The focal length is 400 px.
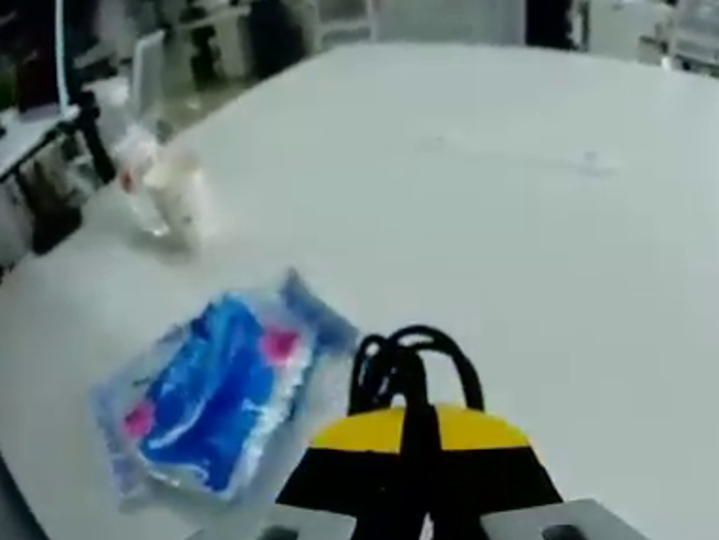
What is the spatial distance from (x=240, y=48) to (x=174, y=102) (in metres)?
0.913

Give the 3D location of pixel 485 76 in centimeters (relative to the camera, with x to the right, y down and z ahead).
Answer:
(23.5, -36.6, 66.9)

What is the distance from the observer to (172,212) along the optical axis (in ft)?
1.188

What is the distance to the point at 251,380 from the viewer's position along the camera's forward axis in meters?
0.242

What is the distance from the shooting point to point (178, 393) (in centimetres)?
22.7

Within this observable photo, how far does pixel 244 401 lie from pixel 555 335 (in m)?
0.208

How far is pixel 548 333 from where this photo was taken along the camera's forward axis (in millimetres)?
252

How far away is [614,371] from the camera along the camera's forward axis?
0.218 meters

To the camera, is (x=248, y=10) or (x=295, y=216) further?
(x=248, y=10)

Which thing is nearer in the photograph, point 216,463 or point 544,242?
point 216,463

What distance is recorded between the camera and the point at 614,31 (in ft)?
6.829

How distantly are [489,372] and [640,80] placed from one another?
0.743 m

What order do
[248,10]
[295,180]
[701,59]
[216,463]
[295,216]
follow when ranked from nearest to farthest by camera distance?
[216,463]
[295,216]
[295,180]
[701,59]
[248,10]

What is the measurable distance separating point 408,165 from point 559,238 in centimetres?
20.1

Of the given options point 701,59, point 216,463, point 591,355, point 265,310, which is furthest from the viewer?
point 701,59

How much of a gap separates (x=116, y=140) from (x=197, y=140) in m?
0.306

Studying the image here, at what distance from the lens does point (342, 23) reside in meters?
2.526

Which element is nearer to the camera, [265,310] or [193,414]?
[193,414]

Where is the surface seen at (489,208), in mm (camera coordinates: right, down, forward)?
(124, -58, 365)

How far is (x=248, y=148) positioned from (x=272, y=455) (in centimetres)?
46.3

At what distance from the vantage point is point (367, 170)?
45.4cm

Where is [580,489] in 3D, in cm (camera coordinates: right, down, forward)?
(11.4, 12.5, 17.1)

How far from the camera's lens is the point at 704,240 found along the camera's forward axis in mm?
273
